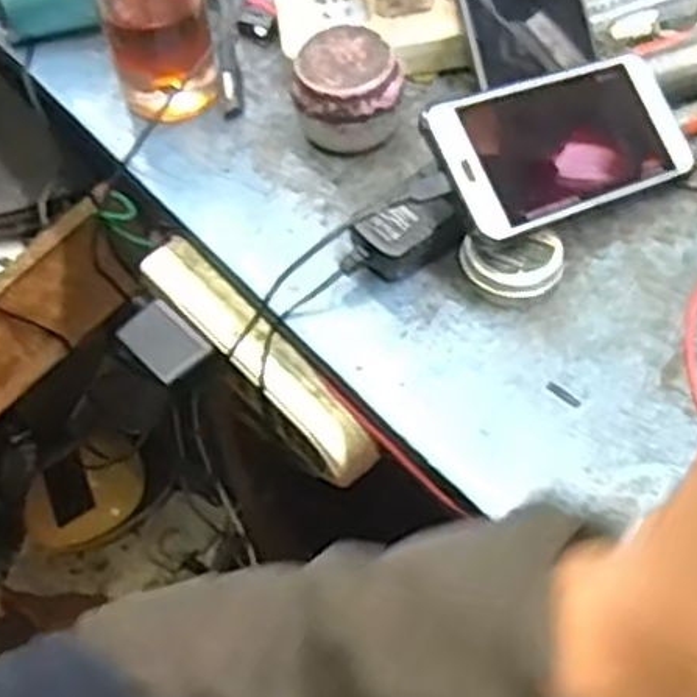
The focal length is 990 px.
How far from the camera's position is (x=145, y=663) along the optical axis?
345mm

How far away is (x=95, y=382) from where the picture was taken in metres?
1.270

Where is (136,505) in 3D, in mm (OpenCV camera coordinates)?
(-256, 190, 1206)

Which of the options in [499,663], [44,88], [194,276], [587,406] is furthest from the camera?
[44,88]

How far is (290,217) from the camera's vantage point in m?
0.556

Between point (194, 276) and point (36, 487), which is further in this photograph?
point (36, 487)

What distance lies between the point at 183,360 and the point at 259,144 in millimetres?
139

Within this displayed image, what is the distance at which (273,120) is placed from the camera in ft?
1.973

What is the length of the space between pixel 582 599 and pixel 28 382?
0.562 meters

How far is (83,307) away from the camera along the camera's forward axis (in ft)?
2.379

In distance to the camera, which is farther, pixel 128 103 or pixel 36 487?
pixel 36 487

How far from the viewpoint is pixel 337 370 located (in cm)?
49.2

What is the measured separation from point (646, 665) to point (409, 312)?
282 millimetres

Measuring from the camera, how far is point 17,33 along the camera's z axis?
0.650 meters

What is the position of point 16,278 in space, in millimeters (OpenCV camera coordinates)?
(-227, -48, 684)

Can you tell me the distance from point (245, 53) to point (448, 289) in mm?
232

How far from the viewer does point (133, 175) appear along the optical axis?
23.08 inches

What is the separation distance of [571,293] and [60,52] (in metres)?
0.385

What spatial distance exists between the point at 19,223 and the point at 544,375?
0.417 metres

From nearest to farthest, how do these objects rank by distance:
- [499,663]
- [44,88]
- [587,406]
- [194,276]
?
[499,663] < [587,406] < [194,276] < [44,88]

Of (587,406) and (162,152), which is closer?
(587,406)

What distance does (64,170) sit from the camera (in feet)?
2.290

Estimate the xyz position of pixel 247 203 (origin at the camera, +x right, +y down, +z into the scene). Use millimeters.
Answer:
(-58, -83, 566)
